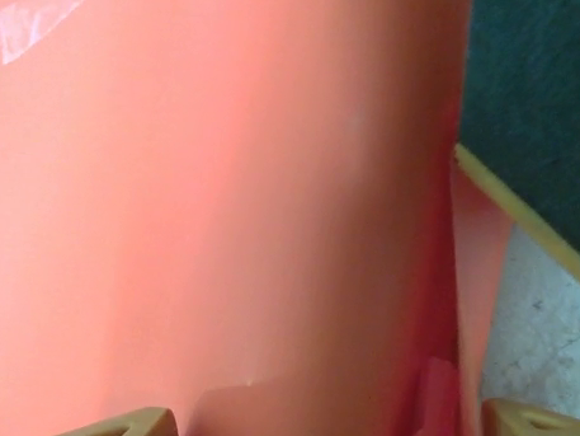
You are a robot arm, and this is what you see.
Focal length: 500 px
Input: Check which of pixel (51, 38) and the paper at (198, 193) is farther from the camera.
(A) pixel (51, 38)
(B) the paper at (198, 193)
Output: (A)
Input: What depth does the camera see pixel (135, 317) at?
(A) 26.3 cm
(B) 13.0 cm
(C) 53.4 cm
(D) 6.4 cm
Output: (B)
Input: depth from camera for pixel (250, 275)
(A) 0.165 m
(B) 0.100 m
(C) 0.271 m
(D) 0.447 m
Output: (B)
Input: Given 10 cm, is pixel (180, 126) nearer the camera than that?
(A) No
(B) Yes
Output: (A)
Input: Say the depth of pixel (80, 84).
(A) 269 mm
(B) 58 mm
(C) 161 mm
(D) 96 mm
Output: (C)
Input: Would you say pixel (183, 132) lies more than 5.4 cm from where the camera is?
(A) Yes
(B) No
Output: (A)
